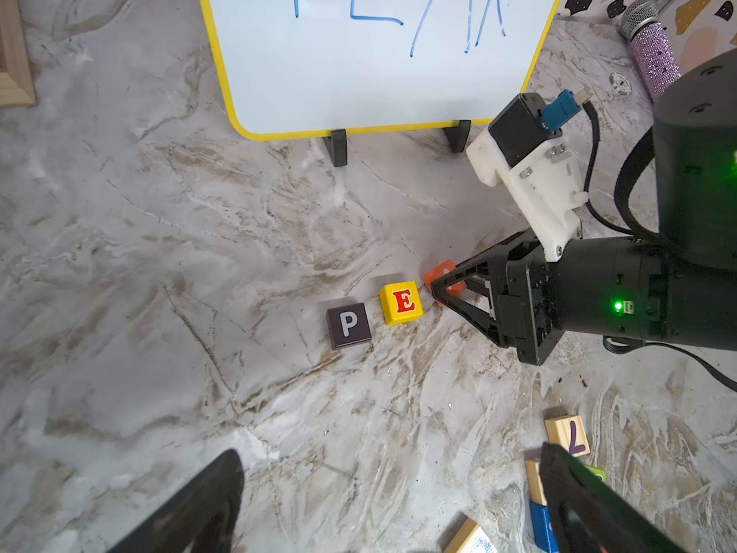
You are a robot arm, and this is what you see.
How far off are the gripper fingertips from the block at pixel (401, 302)? (Unit: cm) Just the number. 16.5
